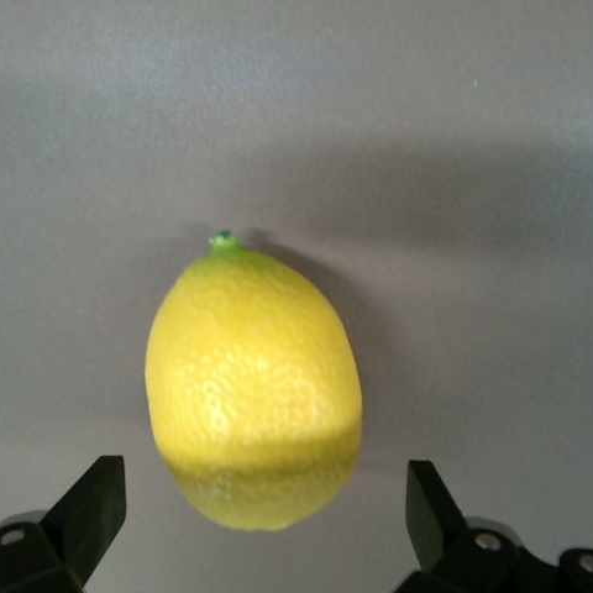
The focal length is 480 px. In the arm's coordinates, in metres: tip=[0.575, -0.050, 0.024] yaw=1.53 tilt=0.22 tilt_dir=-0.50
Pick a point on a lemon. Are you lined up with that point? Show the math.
Lemon: pixel (253, 383)
Where the gripper would land: (277, 438)
Error right in the picture ≈ 0.003 m
Error up in the picture ≈ 0.051 m
Picture right, in the arm's axes = (cos(yaw), sin(yaw)) = (cos(1.53), sin(1.53)) = (0.041, 0.999)
Picture up, in the arm's axes = (-sin(yaw), cos(yaw)) = (-0.999, 0.041)
Move = error right × picture right + error up × picture up = 0.003 × (0.041, 0.999) + 0.051 × (-0.999, 0.041) = (-0.051, 0.005) m
Goal = tip + move = (0.575, -0.050) + (-0.051, 0.005) = (0.524, -0.045) m
Length of the move = √((-0.051)² + 0.005²) = 0.051 m
Lined up (within 0.02 m)? 0.051 ≥ 0.02, so no
